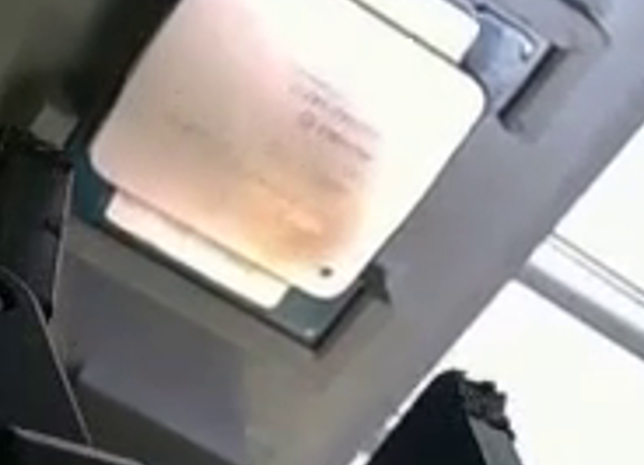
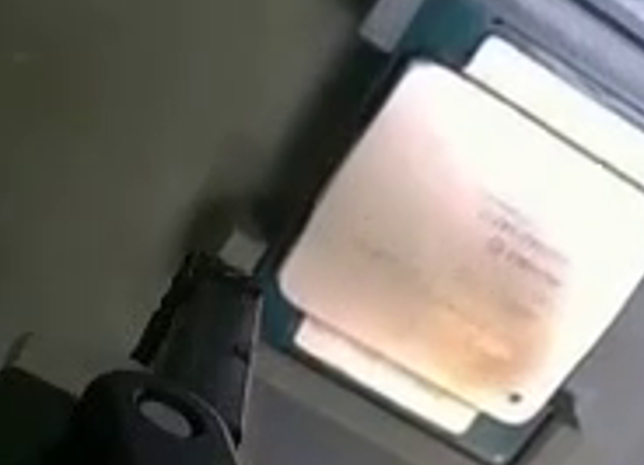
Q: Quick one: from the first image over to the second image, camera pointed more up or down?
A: up
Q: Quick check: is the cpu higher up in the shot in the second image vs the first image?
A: no
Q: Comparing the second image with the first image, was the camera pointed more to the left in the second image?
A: yes
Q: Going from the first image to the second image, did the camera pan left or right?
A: left
